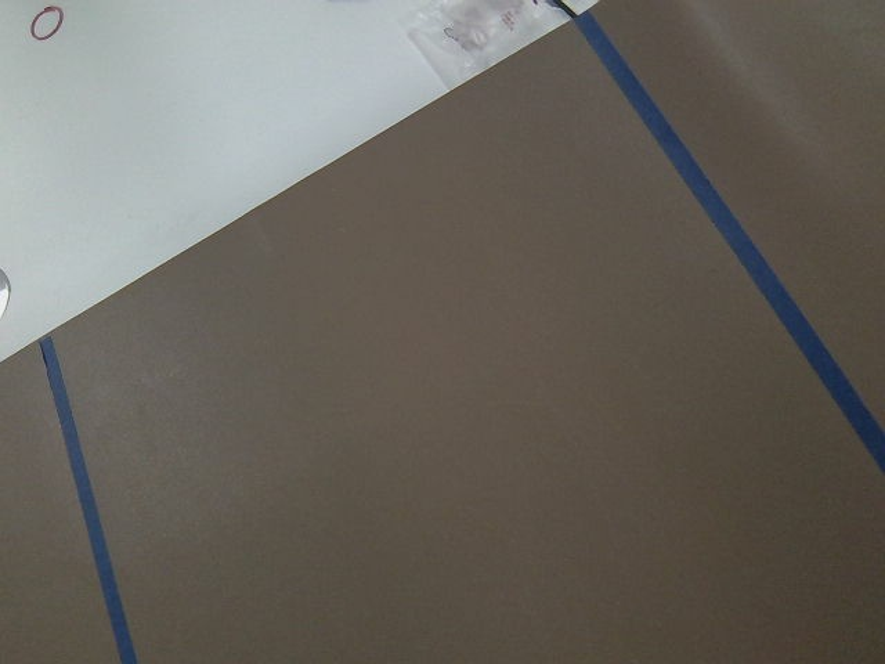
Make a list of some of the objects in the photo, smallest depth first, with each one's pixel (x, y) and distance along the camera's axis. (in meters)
- blue tape strip: [833, 376], 0.302 m
- clear plastic bag: [461, 39], 0.506 m

